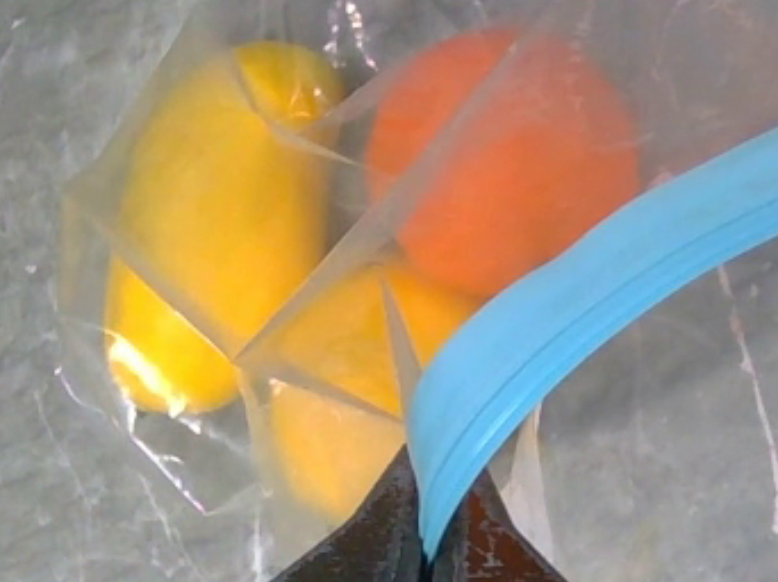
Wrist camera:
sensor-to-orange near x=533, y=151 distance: 27cm
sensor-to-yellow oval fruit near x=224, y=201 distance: 29cm
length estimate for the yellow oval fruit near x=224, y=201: 11cm
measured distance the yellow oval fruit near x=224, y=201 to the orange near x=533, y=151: 9cm
